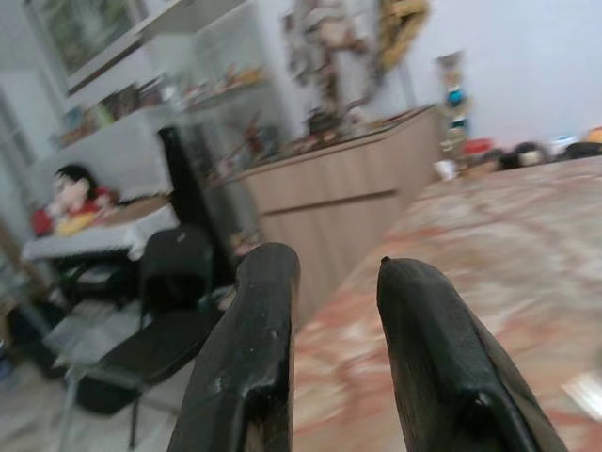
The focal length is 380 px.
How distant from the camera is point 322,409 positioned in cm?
37.3

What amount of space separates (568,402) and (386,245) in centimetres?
44.0

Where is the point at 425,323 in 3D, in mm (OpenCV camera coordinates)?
(23, 19, 71)

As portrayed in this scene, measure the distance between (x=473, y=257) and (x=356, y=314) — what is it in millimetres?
201

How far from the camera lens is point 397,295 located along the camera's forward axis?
86 millimetres

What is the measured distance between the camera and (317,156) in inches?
46.77

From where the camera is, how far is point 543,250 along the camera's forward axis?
1.719ft

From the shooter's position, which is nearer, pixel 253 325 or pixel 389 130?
pixel 253 325

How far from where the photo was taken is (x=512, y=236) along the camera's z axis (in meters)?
0.588

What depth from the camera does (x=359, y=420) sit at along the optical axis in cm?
34.5

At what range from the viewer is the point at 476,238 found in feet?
2.035

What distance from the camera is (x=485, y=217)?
2.304ft

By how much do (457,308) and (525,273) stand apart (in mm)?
488

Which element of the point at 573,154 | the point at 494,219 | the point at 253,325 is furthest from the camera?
the point at 573,154

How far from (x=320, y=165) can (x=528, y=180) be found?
0.579 meters

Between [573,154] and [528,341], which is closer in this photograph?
[528,341]

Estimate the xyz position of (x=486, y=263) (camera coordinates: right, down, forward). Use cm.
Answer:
(26.6, 5.7, 53.9)

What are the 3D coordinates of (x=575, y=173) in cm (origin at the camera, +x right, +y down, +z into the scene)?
(57.8, -10.5, 78.8)

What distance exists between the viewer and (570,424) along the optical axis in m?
0.278

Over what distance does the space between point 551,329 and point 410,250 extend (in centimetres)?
29.6

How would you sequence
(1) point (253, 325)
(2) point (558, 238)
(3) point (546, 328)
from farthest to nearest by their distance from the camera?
(2) point (558, 238) → (3) point (546, 328) → (1) point (253, 325)

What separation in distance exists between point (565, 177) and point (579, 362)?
59.5cm

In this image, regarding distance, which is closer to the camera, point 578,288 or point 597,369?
point 597,369
